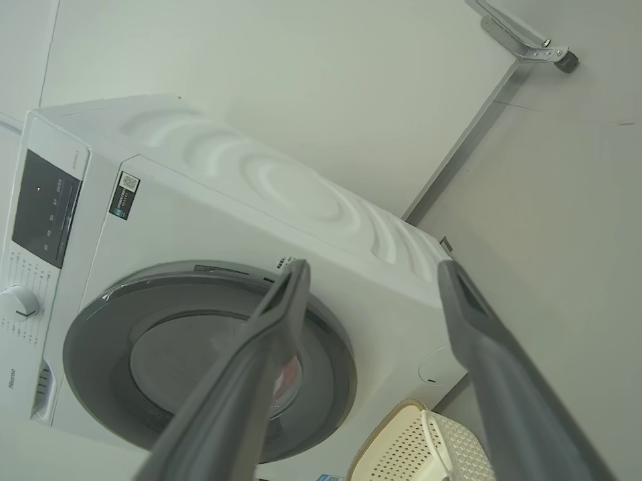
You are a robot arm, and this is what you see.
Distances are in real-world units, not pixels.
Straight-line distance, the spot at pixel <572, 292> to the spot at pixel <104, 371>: 0.789 m.
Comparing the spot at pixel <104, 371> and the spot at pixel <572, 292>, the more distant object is the spot at pixel <104, 371>.
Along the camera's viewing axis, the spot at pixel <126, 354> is 0.588 m out.
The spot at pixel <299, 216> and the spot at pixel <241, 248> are 0.126 m apart.
